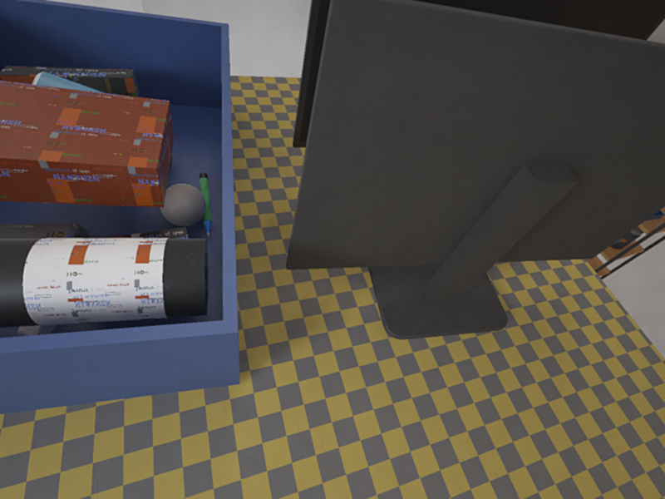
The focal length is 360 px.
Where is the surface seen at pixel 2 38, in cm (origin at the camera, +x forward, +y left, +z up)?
(60.1, 55.8, 35.6)

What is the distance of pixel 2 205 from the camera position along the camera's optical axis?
1.759ft

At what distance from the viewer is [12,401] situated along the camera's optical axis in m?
0.365

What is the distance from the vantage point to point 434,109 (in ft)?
0.991

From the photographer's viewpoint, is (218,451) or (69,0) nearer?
(218,451)

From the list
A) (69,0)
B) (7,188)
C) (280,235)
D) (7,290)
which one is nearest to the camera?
(7,290)

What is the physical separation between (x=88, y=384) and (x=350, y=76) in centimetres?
38.8

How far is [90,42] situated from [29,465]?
0.653 meters

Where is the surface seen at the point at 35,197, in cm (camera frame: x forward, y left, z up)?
(41.4, 34.6, 6.1)

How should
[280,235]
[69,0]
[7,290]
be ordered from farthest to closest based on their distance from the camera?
[69,0] > [280,235] > [7,290]

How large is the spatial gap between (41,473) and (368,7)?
1.725 feet

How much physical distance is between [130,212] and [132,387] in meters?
0.295

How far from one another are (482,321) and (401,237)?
0.237 m

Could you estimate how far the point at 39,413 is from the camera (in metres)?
0.399

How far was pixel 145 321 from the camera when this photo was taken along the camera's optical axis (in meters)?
0.478

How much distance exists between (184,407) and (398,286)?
35.0 centimetres

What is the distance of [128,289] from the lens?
34.8 cm

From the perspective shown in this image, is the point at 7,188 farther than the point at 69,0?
No

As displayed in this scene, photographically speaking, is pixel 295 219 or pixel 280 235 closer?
pixel 295 219

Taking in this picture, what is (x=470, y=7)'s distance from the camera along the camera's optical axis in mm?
461

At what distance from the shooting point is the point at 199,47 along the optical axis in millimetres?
667

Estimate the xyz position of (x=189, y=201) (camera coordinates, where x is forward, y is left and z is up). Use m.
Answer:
(0.535, 0.214, 0.072)

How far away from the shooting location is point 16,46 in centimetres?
61.4
